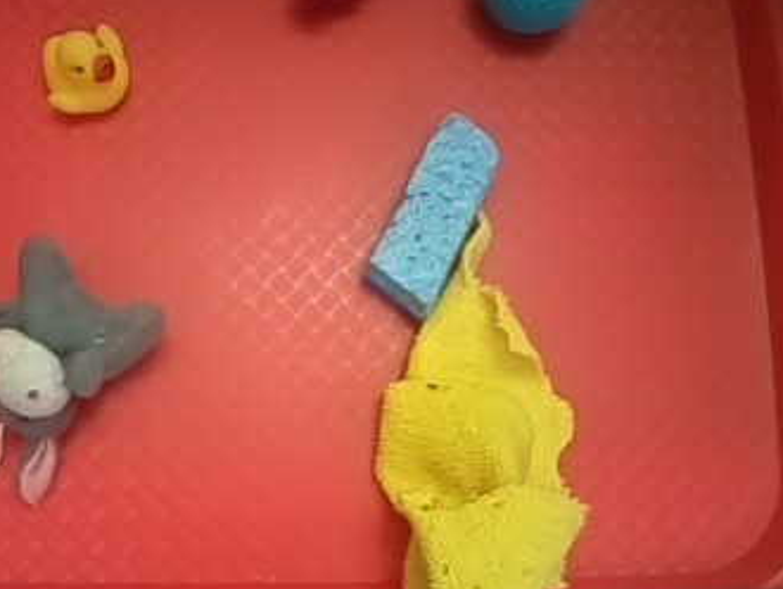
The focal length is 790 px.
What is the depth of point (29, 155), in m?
0.310
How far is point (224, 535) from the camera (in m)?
0.300
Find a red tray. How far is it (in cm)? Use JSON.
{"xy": [238, 507], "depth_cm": 30.1}
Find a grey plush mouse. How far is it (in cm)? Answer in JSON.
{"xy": [39, 357], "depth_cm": 27.1}
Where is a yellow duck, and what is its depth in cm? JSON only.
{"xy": [88, 67], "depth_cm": 30.3}
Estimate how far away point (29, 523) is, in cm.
29.9
